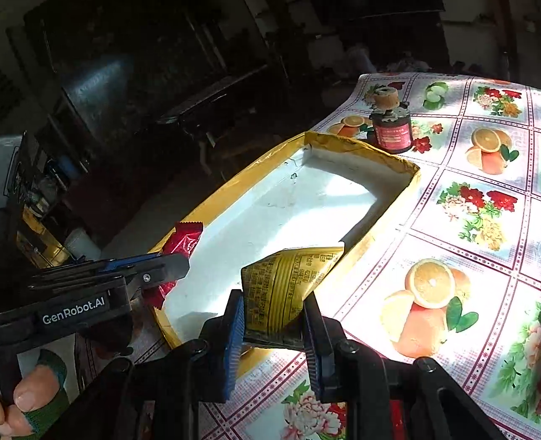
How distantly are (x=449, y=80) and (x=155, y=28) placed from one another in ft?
10.584

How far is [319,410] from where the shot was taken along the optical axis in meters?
0.146

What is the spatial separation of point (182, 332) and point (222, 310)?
2.03 inches

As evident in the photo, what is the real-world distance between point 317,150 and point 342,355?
32.4 cm

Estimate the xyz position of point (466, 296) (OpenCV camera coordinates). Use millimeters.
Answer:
(158, 60, 158)

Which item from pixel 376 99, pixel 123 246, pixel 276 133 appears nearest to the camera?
pixel 376 99

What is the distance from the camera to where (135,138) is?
7.945 feet

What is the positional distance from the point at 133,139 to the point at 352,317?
112.41 inches

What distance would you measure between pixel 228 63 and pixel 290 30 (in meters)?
1.063

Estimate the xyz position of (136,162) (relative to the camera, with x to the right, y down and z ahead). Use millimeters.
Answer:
(-1453, -630, 2499)

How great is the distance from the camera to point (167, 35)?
7.705ft

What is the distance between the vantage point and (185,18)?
2.377m

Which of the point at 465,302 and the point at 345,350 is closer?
the point at 345,350

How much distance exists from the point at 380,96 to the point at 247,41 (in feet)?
10.080

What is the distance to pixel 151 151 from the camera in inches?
101.58

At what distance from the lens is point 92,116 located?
2118 millimetres

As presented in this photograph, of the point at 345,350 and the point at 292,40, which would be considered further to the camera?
the point at 292,40

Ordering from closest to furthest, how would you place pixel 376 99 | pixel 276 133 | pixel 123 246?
pixel 376 99 < pixel 276 133 < pixel 123 246

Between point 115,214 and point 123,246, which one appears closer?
point 123,246

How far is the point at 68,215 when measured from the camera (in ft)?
6.960

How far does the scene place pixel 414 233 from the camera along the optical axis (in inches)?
8.90

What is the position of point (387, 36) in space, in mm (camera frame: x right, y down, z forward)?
(1025, -1640, 1704)

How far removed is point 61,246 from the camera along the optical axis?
2.109 m
